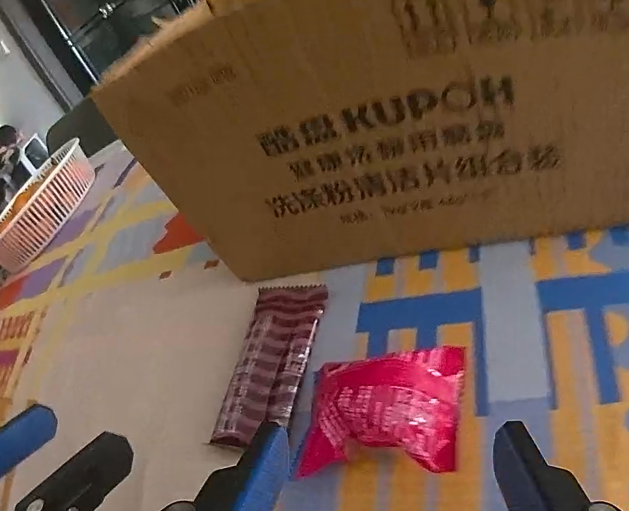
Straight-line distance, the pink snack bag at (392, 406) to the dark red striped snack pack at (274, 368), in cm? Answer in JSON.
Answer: {"result_cm": 7.9}
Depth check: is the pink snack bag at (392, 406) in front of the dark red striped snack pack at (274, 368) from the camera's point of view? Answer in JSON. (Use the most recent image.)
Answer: {"result": true}
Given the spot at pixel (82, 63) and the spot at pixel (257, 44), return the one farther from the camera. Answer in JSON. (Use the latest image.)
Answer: {"result": "spot at pixel (82, 63)"}
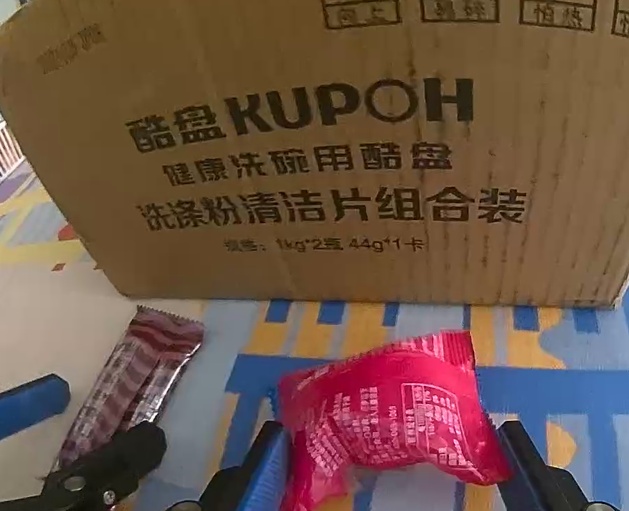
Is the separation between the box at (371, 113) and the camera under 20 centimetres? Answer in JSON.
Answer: {"result": true}
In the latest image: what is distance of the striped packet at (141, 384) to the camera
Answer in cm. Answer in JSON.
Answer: {"result_cm": 16.3}
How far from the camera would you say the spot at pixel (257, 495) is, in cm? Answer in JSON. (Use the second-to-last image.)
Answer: {"result_cm": 8.6}
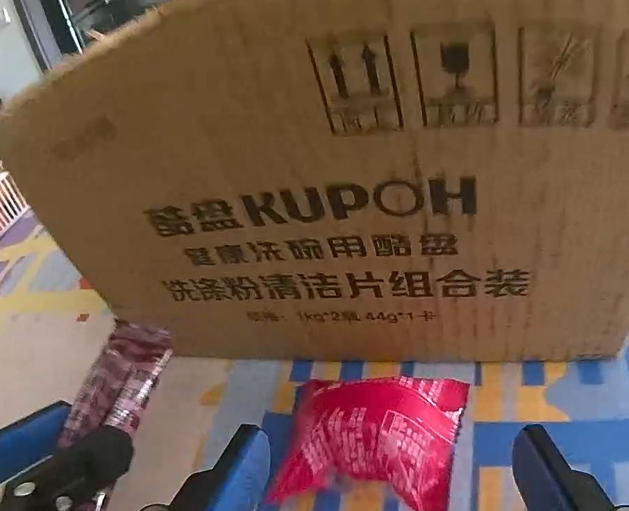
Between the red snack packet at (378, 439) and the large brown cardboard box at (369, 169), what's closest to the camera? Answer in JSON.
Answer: {"result": "large brown cardboard box"}
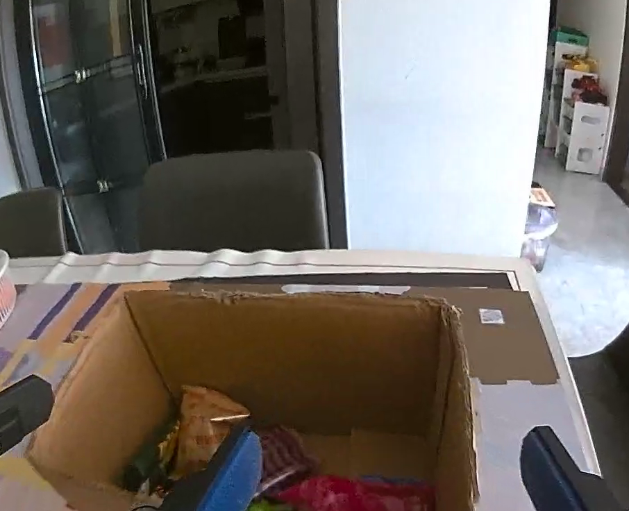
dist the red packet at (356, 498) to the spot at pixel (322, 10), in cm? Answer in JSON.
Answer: {"result_cm": 124.1}
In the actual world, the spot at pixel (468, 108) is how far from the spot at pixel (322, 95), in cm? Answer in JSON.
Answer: {"result_cm": 43.9}
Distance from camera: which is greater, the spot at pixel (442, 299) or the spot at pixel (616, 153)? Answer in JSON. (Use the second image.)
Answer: {"result": "spot at pixel (442, 299)"}
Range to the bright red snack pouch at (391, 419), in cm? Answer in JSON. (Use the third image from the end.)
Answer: {"result_cm": 10.0}
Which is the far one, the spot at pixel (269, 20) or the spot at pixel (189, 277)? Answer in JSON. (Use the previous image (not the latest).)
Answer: {"result": "spot at pixel (189, 277)"}
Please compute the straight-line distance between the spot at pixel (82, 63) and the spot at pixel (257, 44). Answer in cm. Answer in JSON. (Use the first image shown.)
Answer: {"result_cm": 205.6}
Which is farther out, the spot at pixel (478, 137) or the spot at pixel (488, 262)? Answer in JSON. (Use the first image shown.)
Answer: {"result": "spot at pixel (488, 262)"}
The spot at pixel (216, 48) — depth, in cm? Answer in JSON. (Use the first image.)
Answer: {"result_cm": 14.6}
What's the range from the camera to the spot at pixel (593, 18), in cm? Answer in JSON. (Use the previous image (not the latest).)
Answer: {"result_cm": 6.2}
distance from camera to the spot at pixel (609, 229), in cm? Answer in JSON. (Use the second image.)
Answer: {"result_cm": 10.9}
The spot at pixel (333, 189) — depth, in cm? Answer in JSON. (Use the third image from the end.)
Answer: {"result_cm": 12.8}
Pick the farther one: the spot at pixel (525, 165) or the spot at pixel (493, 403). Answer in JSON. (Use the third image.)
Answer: {"result": "spot at pixel (493, 403)"}
